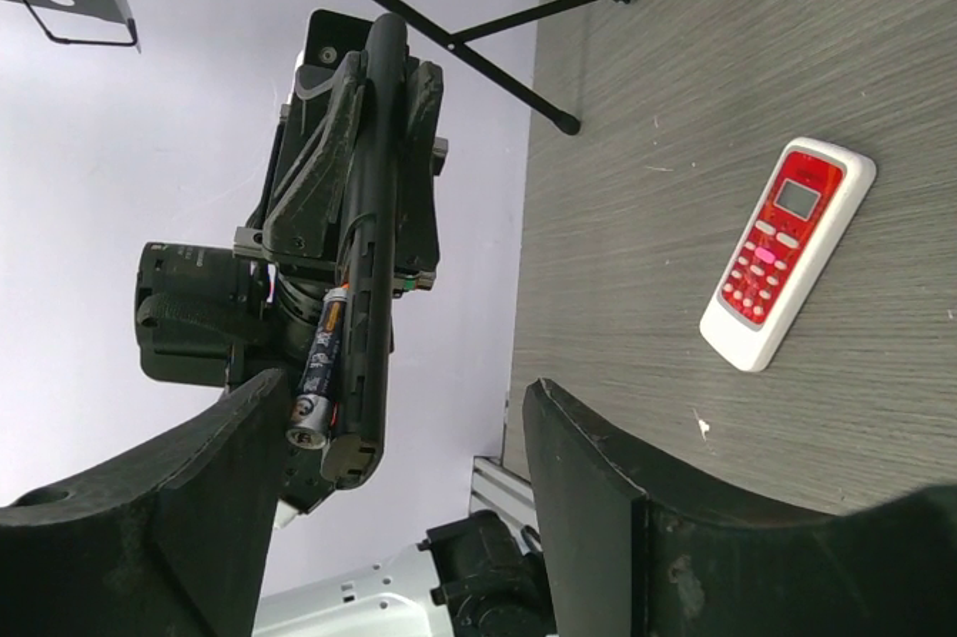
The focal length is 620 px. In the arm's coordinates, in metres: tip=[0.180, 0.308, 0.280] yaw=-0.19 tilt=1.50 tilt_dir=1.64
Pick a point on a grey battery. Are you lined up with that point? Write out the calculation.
Grey battery: pixel (307, 432)
Where the gripper would land if lowered straight down: (405, 393)
Offset right in the image ≈ 0.000 m
Offset up in the image ≈ -0.011 m
Image right, in the arm's axes = (cos(yaw), sin(yaw)) = (cos(-0.19), sin(-0.19)) = (0.982, -0.189)
Image up, in the arm's axes = (-sin(yaw), cos(yaw)) = (0.189, 0.982)
Move = offset right * image right + offset up * image up = 0.000 * (0.982, -0.189) + (-0.011) * (0.189, 0.982) = (-0.002, -0.011) m
Target = tip + move = (0.180, 0.308) + (-0.002, -0.011) = (0.178, 0.297) m
Distance to move = sqrt((-0.002)^2 + (-0.011)^2) = 0.011 m
Lined up (within 0.02 m)? 0.011 < 0.02, so yes
